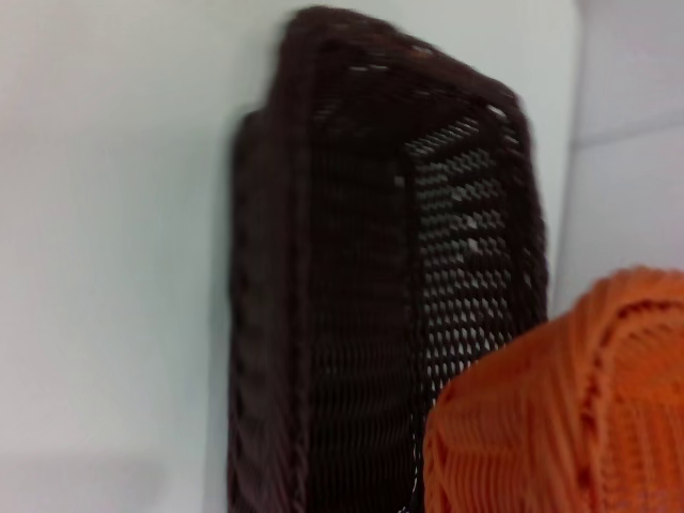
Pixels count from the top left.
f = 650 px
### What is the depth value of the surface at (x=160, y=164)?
35 centimeters

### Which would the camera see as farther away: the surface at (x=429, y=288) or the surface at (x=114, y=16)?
the surface at (x=429, y=288)

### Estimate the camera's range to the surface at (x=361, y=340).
44 centimeters

